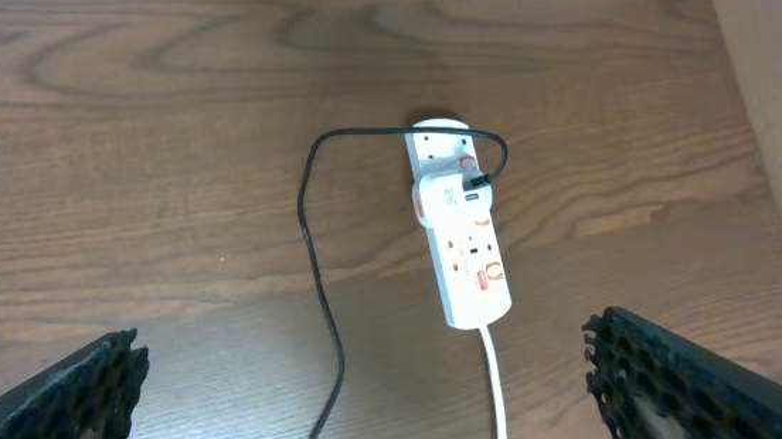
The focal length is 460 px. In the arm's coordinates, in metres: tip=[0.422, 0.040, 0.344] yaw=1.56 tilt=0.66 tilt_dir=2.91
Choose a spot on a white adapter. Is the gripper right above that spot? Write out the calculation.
White adapter: pixel (452, 210)
Going straight down, the gripper lands at: (286, 309)
Offset right in the image ~ 0.144 m
Offset up in the image ~ 0.091 m
Image right, in the arm's axes = (cos(yaw), sin(yaw)) = (cos(1.56), sin(1.56)) = (0.011, 1.000)
Image up, in the arm's axes = (-sin(yaw), cos(yaw)) = (-1.000, 0.011)
Move = offset right * image right + offset up * image up = 0.144 * (0.011, 1.000) + 0.091 * (-1.000, 0.011) = (-0.089, 0.145) m
Target = tip + move = (0.422, 0.040) + (-0.089, 0.145) = (0.333, 0.185) m
Length of the move = sqrt((-0.089)**2 + 0.145**2) = 0.170 m
Lined up (within 0.02 m)? 0.170 >= 0.02, so no
